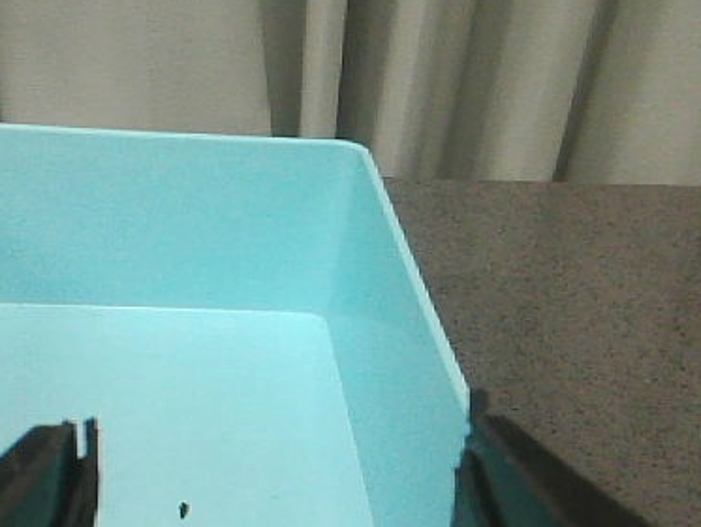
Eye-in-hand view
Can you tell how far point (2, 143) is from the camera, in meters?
0.429 meters.
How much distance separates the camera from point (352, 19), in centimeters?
65.4 centimeters.
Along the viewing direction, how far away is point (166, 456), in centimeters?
39.5 centimeters.
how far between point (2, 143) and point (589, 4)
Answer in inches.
16.5 inches.
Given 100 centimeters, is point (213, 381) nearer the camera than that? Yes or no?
Yes.
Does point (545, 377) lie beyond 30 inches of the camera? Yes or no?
No.
